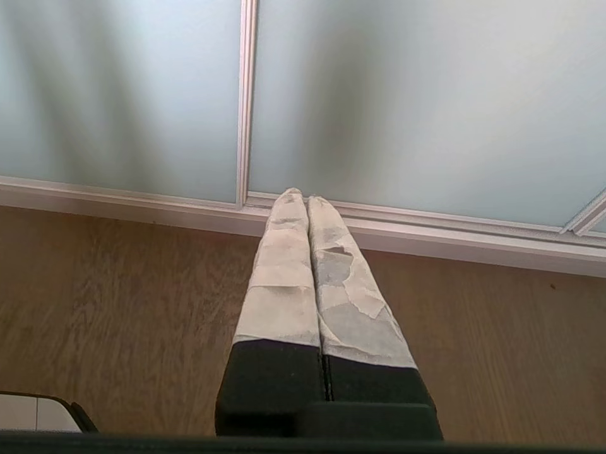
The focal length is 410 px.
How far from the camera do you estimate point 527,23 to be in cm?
56.5

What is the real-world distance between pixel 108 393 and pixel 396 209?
662mm

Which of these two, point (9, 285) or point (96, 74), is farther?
point (9, 285)

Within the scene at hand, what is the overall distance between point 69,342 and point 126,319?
10.9 centimetres

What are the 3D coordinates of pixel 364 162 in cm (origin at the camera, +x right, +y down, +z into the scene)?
(11.8, -12.6, 80.8)

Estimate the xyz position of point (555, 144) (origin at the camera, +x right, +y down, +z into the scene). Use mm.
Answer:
(419, -138, 716)

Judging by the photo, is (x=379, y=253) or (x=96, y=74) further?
(x=379, y=253)

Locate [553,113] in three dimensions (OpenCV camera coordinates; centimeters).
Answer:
(38.8, -17.7, 66.9)

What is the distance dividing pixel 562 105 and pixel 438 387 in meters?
0.531

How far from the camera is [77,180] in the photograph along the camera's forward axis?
0.835m

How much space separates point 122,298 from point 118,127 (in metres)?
0.338

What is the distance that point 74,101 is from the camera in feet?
2.185

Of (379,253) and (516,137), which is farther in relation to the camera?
(379,253)

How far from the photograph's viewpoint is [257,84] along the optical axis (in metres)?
0.675

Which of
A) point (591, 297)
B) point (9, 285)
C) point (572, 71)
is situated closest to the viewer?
point (572, 71)

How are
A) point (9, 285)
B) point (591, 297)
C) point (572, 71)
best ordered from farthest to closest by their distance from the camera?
point (591, 297)
point (9, 285)
point (572, 71)

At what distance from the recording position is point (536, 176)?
778mm

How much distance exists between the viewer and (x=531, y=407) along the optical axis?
2.674 ft

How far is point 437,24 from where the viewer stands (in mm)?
590

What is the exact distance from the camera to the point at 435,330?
86.7 cm

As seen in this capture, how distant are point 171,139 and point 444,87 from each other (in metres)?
0.475

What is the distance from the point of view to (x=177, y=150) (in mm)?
761

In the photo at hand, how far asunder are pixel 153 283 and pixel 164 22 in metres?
0.496
